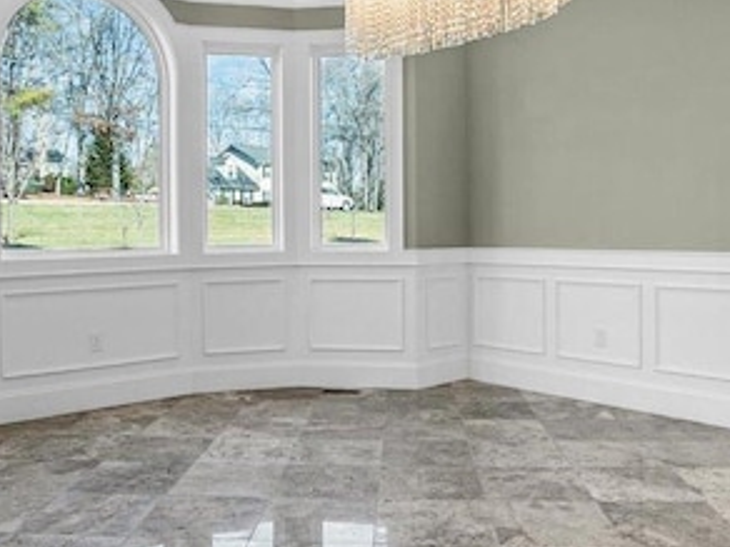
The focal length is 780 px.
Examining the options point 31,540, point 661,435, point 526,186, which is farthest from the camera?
point 526,186

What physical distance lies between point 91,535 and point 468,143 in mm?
3764

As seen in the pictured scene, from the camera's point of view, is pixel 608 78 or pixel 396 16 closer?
pixel 396 16

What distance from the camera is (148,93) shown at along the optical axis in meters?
5.12

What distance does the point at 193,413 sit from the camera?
4788mm

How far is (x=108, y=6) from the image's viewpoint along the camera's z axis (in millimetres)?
4949

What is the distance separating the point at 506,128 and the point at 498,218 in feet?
2.08

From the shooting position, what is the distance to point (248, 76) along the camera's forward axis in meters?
5.44

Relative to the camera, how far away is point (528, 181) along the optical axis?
5318 millimetres

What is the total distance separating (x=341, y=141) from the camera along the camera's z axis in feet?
18.3

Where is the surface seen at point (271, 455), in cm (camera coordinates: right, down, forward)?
(-48, 91, 396)

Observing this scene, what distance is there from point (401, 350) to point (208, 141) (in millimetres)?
1986

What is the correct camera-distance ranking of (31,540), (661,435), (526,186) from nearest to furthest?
(31,540)
(661,435)
(526,186)

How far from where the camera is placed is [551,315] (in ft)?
17.2

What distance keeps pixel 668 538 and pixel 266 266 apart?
3228 millimetres

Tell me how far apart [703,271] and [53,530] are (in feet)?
11.9

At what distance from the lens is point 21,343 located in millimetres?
4598

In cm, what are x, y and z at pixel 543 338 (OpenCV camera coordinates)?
(119, 42, 530)

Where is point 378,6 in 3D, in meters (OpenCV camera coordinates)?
(0.05, -1.09, 3.09)

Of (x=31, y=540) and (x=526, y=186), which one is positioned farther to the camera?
(x=526, y=186)

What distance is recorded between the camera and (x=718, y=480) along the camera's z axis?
3.62m

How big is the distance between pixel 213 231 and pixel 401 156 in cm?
142
